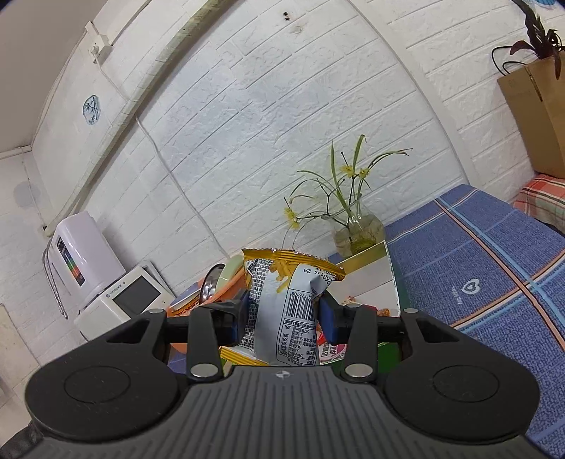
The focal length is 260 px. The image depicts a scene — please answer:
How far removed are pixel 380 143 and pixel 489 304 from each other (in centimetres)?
42.1

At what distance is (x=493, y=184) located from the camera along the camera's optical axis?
47.7cm

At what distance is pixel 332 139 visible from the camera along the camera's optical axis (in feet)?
1.825

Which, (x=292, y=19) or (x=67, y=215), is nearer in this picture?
(x=292, y=19)

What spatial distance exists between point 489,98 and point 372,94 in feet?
0.976

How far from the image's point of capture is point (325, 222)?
62.6 centimetres

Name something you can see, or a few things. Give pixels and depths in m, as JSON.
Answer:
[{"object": "silver barcode packet", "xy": [288, 300], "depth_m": 0.120}, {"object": "box", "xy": [371, 279], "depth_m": 0.384}]

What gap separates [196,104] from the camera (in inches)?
23.64

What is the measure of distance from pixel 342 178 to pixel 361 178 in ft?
0.376

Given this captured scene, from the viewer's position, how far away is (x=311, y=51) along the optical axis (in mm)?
492

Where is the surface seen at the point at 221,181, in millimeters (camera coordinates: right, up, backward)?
(-163, 128, -659)

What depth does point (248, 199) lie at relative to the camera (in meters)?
0.658

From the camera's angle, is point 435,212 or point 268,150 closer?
point 435,212

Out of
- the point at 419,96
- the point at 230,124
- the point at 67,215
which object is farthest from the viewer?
the point at 67,215

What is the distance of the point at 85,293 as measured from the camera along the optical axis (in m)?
0.685

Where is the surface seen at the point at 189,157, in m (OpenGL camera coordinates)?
(-0.257, 0.198, -0.658)

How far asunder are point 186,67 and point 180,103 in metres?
0.105

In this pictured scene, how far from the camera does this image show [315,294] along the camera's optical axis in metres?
0.122
